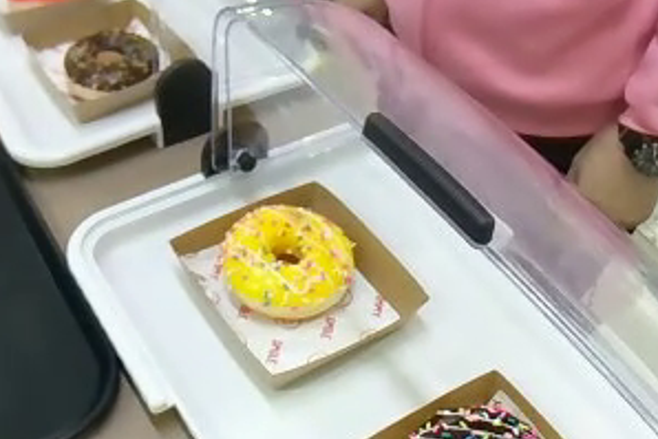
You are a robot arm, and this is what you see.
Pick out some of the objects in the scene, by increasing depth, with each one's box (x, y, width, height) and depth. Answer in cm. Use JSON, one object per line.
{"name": "cardboard food tray", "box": [170, 183, 258, 203], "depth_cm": 55.7}
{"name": "yellow donut", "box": [223, 205, 132, 115], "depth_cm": 56.0}
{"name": "brown chocolate donut", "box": [64, 29, 95, 64], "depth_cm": 72.9}

